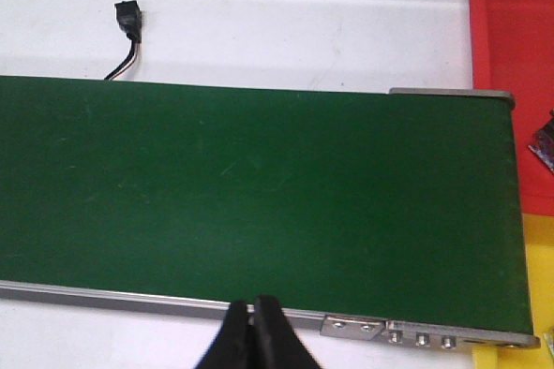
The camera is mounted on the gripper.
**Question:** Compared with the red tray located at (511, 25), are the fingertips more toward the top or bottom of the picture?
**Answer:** bottom

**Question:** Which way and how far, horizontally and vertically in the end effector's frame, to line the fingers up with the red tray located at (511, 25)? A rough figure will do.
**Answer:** 22 cm right, then 8 cm up

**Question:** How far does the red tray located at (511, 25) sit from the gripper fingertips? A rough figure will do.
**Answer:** 41 cm

